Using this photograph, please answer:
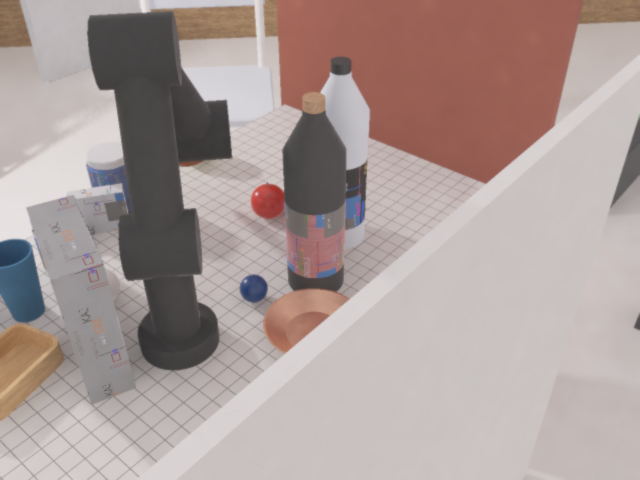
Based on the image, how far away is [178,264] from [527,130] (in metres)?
0.668

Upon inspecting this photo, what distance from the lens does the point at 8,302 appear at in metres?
0.961

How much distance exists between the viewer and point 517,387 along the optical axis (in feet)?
3.788

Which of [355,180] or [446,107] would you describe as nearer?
[355,180]

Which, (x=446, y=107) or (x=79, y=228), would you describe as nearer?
(x=79, y=228)

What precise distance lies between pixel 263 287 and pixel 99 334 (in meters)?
0.264

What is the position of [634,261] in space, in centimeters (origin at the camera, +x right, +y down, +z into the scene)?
(106.2, 7.3, 227.8)

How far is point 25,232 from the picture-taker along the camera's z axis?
242.3 centimetres

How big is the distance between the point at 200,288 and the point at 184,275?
203 millimetres

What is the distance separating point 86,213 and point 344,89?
485 millimetres

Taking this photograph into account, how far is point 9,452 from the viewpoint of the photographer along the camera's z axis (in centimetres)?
81.4

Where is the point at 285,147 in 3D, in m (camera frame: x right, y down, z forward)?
(-0.046, -0.125, 0.909)

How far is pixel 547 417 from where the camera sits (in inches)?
69.87

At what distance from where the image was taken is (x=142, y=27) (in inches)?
29.05

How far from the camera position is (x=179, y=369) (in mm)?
909

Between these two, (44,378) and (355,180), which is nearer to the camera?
(44,378)

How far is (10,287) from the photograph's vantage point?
3.076ft
